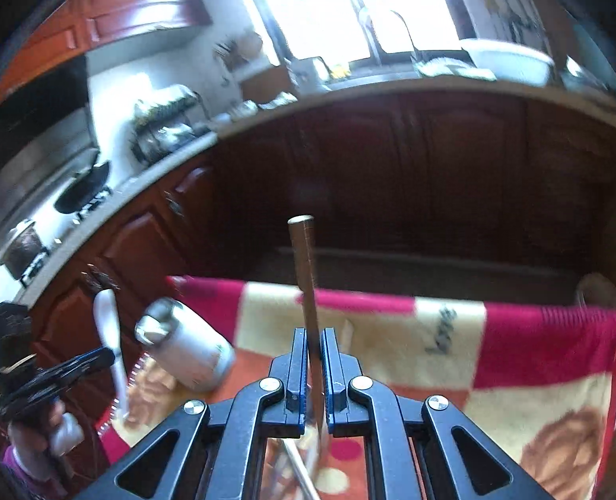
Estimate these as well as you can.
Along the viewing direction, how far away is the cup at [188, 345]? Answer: ~273 millimeters
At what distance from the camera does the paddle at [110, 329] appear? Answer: ~171 millimeters
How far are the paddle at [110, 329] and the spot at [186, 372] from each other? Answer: ~143 millimeters
